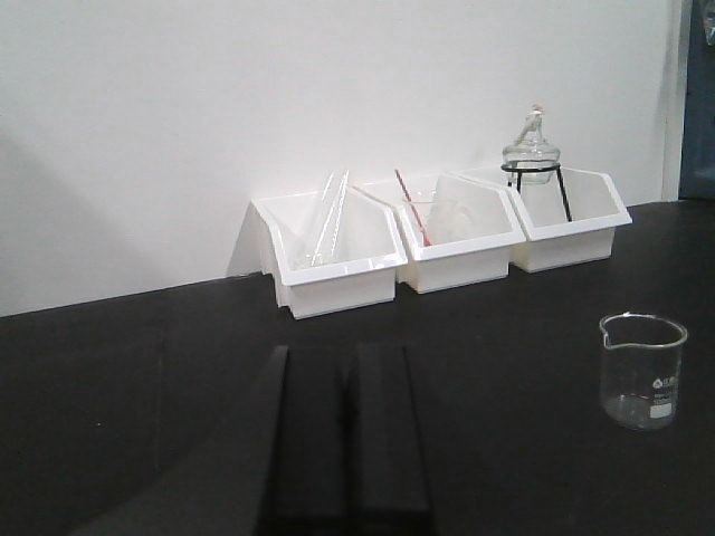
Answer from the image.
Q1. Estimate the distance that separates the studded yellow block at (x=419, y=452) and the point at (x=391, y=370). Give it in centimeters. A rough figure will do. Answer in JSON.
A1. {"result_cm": null}

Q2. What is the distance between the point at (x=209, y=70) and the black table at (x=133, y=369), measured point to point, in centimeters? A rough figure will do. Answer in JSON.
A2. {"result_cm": 41}

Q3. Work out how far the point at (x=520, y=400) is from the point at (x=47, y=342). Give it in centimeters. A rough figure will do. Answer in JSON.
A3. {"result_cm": 53}

